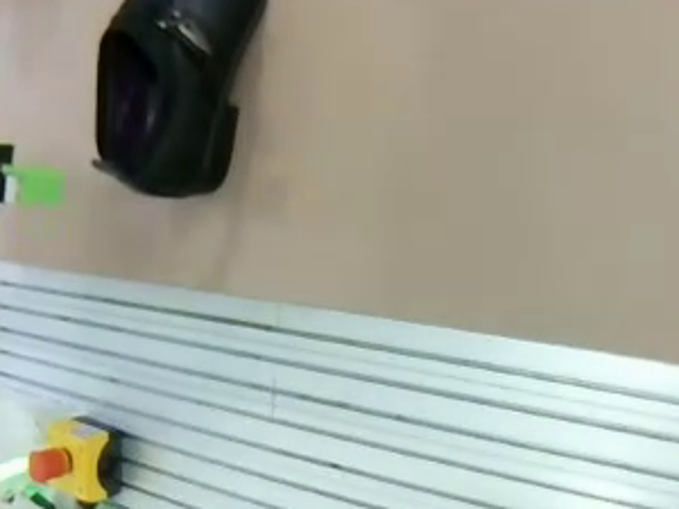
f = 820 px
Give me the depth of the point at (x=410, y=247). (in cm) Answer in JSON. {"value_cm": 55.8}
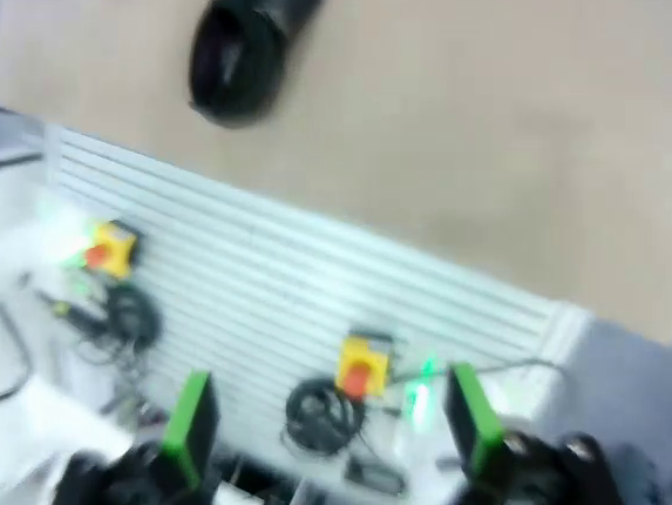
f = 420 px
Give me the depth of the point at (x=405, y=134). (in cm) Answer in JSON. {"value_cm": 42.4}
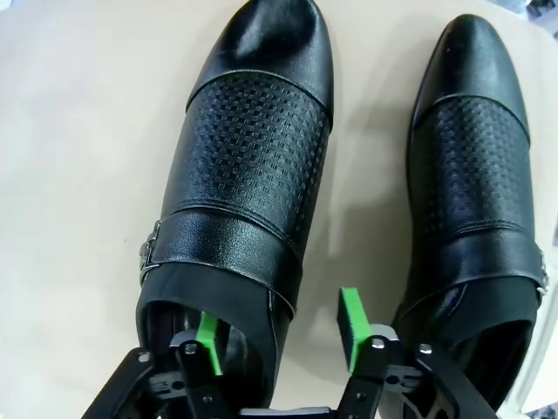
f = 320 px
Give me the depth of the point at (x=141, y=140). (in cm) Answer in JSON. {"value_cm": 19.9}
